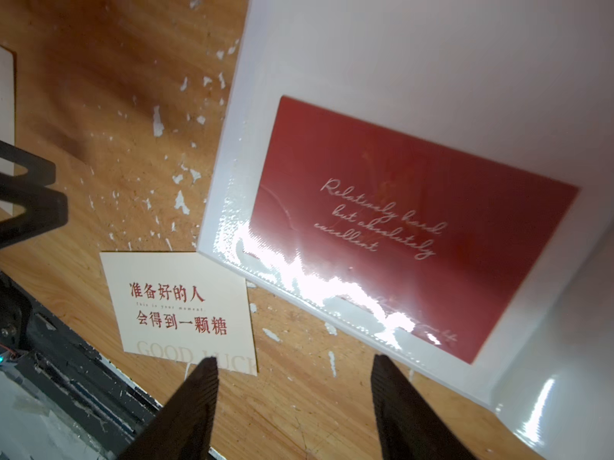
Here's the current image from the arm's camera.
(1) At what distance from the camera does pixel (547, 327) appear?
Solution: 13.1 cm.
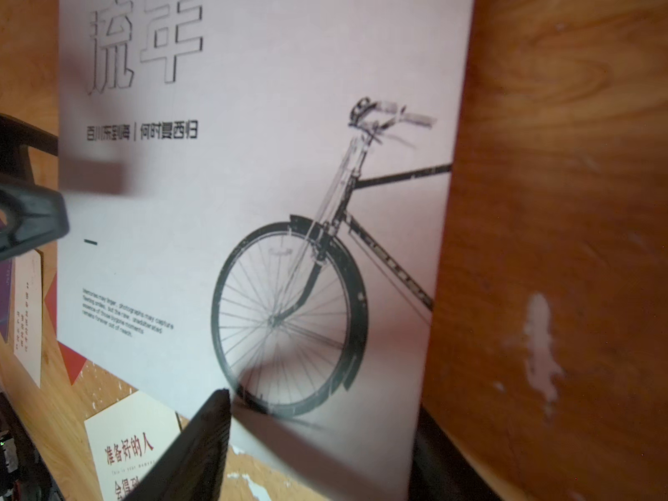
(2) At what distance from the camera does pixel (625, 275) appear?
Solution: 7.8 cm.
